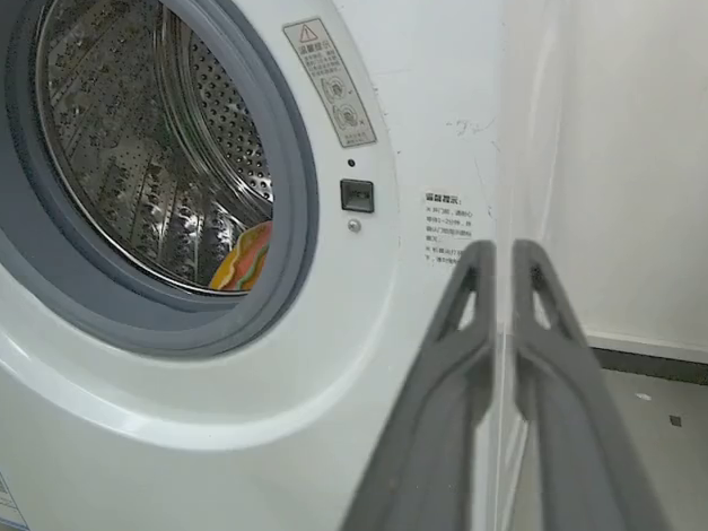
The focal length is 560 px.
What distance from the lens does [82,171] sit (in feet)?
2.10

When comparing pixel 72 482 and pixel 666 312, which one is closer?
pixel 72 482

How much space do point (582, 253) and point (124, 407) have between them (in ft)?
2.12

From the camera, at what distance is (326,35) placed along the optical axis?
33.9cm

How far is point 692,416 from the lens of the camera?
0.79 metres

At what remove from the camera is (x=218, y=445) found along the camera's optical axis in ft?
1.74

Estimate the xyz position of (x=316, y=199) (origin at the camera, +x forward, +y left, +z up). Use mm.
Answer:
(401, 25, 46)

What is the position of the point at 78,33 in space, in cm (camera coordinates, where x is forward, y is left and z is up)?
(59.0, 26.0, 22.4)

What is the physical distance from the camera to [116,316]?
55.3cm

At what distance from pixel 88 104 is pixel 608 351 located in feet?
2.66

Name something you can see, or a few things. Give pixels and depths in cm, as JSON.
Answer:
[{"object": "plush toy", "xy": [245, 259], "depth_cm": 67.0}]

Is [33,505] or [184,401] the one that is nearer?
[184,401]

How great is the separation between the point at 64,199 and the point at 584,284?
27.87 inches

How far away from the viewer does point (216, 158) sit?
78.0cm

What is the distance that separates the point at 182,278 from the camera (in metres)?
0.64

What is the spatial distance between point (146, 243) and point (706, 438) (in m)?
0.79

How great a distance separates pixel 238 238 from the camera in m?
0.72
